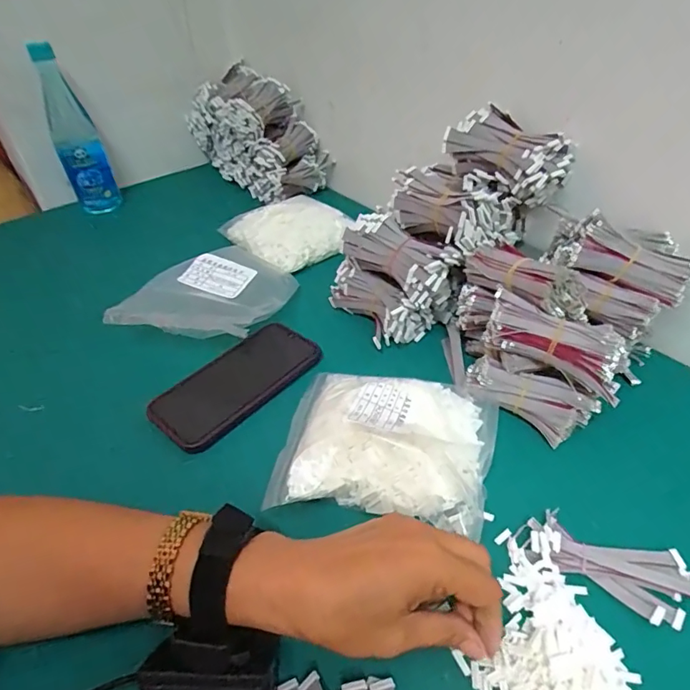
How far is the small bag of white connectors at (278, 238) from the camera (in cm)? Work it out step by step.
Opposite edges: (219, 231), (353, 222)
Real size ~ 18.4 cm
Size in pixels = sqrt((353 - 219)**2 + (231 - 222)**2) = 134 px
Focal length ~ 480 px
Depth = focal length * real size / size in pixels = 480 * 18.4 / 134 = 65.9 cm
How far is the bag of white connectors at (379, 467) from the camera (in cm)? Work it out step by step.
Opposite edges: (286, 437), (489, 468)
Real size ~ 16.1 cm
Size in pixels = sqrt((489 - 286)**2 + (468 - 437)**2) = 205 px
Depth = focal length * real size / size in pixels = 480 * 16.1 / 205 = 37.7 cm
